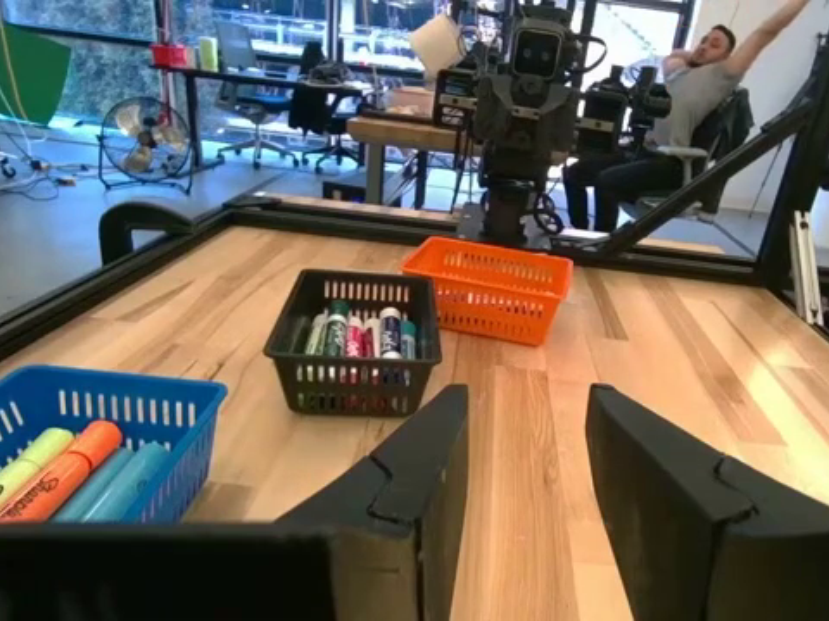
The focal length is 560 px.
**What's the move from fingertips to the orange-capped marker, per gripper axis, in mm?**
left 207, down 105, forward 107

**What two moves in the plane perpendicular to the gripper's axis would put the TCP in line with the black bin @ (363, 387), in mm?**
left 89, down 117

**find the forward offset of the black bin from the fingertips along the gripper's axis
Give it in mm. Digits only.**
238

